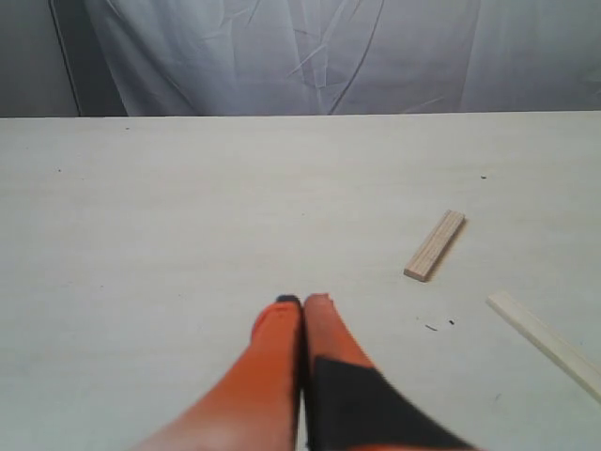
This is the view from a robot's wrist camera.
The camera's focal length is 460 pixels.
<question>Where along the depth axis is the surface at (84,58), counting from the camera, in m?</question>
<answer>Estimated at 0.86 metres.</answer>
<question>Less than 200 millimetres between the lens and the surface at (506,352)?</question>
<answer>No.</answer>
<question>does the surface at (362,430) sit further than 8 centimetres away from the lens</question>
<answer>No.</answer>
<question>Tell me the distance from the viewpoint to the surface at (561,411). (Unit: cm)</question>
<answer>Depth: 30 centimetres.</answer>
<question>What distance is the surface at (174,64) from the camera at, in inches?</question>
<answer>Somewhere near 32 inches.</answer>
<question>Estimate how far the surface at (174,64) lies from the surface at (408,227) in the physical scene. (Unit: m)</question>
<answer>roughly 0.54 metres</answer>
